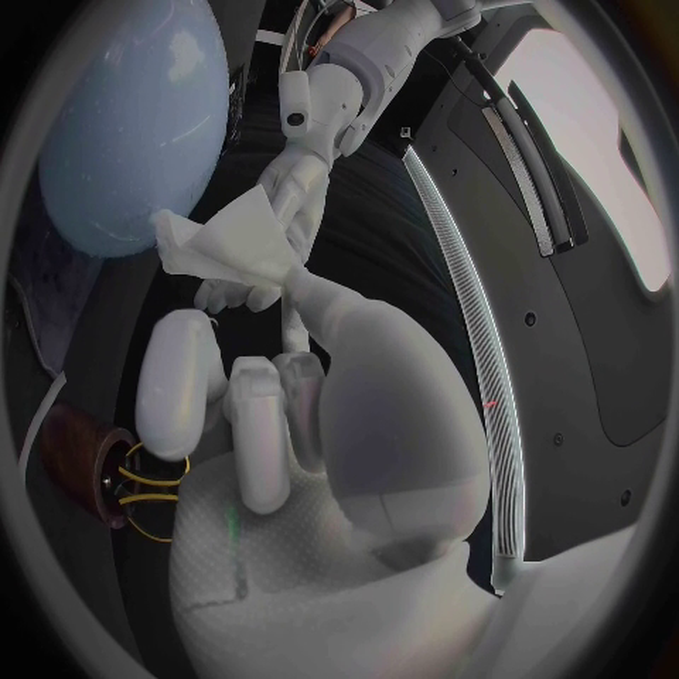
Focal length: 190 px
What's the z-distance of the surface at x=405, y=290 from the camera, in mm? Close to 1098 mm.
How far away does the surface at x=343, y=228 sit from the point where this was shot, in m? Its depth is about 1.061 m.
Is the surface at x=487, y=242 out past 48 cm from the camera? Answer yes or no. yes
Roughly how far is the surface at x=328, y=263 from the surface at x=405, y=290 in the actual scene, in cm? It comes to 50.0 cm.
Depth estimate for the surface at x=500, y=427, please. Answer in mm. 903 mm from the camera.
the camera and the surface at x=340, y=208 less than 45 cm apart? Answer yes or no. no
